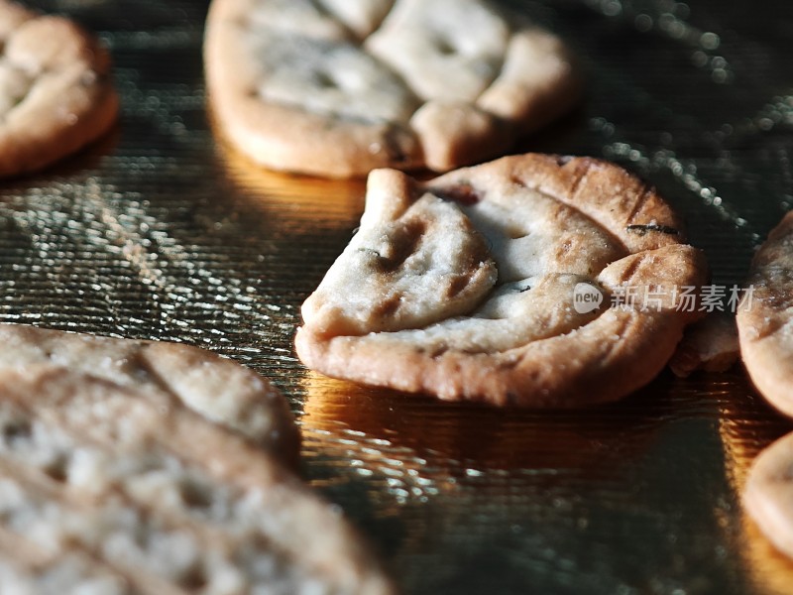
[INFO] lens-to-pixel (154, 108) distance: 9 inches
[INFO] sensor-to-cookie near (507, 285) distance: 7 inches
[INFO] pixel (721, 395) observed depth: 7 inches
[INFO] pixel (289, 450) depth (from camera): 6 inches
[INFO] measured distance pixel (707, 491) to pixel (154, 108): 4 inches
